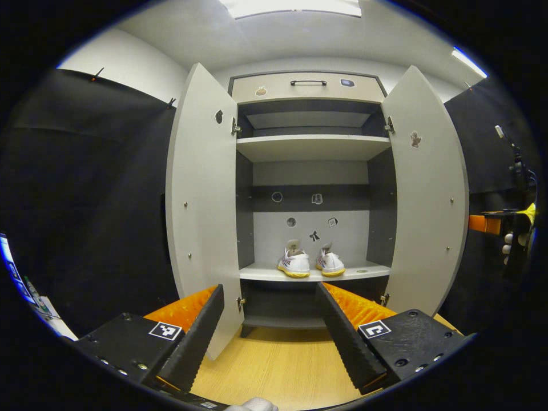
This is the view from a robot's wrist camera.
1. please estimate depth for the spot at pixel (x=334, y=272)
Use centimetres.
42.3 centimeters.
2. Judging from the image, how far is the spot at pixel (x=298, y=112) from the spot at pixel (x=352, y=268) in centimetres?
62.2 centimeters.
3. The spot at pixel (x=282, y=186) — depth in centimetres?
71.4 centimeters.
